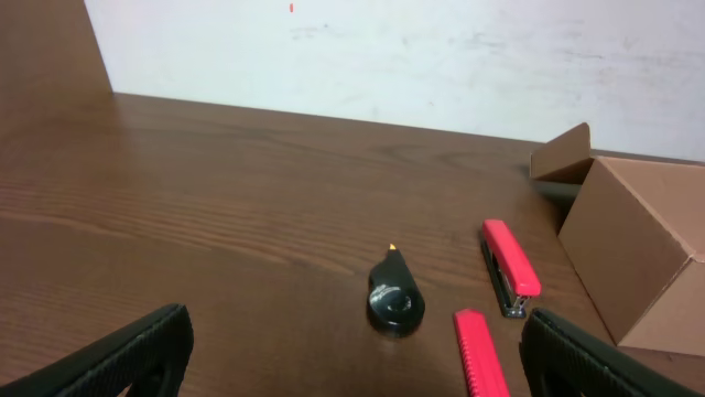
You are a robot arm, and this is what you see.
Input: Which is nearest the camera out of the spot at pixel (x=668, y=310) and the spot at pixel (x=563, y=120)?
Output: I'd say the spot at pixel (x=668, y=310).
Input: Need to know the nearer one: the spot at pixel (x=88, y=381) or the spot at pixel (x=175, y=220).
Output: Pretty sure it's the spot at pixel (x=88, y=381).
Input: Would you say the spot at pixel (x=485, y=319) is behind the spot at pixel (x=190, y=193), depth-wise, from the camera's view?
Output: no
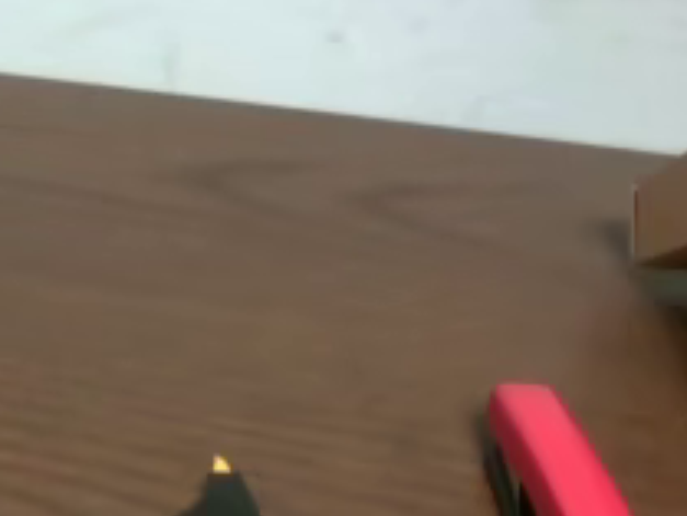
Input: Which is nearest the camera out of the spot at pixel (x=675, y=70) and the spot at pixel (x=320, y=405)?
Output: I'd say the spot at pixel (x=320, y=405).
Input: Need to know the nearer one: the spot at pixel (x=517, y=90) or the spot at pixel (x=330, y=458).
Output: Pretty sure it's the spot at pixel (x=330, y=458).
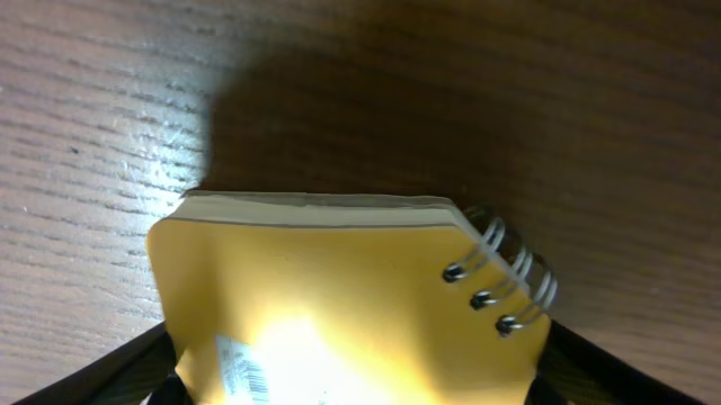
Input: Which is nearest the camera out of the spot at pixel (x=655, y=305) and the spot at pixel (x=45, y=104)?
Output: I'd say the spot at pixel (x=45, y=104).
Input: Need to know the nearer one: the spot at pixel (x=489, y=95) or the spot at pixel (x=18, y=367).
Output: Pretty sure it's the spot at pixel (x=489, y=95).
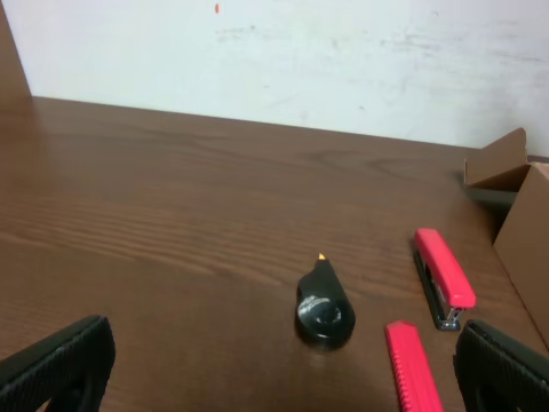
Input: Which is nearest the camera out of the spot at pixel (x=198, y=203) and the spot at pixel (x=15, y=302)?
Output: I'd say the spot at pixel (x=15, y=302).
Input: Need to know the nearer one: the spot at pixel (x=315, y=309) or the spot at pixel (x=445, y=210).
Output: Pretty sure it's the spot at pixel (x=315, y=309).
